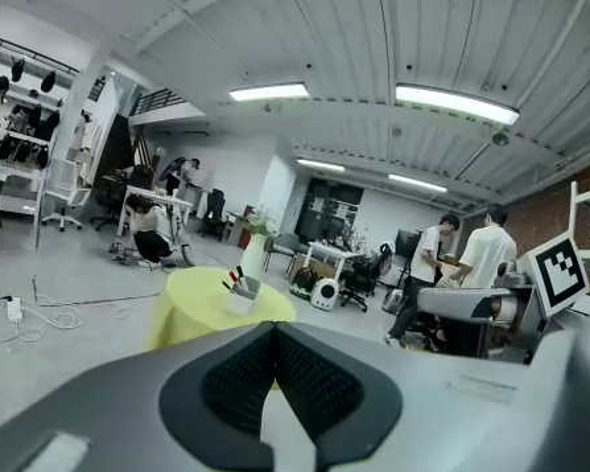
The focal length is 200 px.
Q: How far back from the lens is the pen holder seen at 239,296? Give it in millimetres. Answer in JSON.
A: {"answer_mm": 579}
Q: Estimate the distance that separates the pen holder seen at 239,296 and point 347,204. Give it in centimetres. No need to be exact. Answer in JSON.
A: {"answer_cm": 501}
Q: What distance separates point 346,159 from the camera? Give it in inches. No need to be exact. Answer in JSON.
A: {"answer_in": 177}
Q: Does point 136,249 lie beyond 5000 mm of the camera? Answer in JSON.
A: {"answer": false}
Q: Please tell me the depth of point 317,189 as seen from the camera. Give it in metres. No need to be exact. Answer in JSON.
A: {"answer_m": 5.39}
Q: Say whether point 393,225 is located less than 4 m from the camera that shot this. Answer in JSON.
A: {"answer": false}
